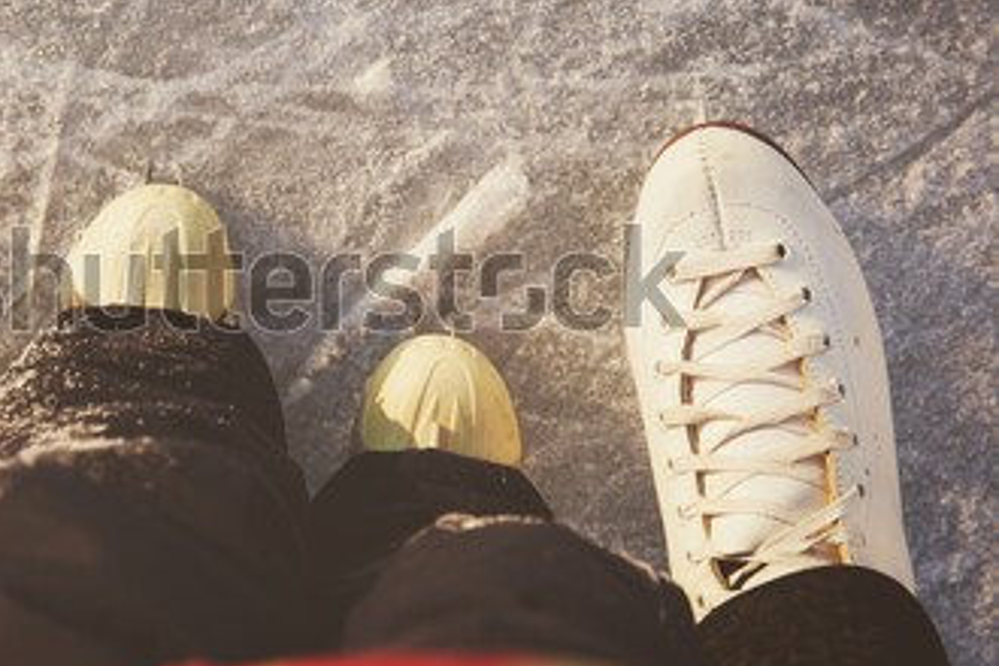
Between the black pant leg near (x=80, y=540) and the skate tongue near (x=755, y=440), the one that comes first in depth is the black pant leg.
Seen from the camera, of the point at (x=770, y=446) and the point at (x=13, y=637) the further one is the point at (x=770, y=446).
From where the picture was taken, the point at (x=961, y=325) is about 100.6 cm away.
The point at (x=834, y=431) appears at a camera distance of 96.2 cm.
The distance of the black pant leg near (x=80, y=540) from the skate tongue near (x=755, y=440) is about 33.7 cm.
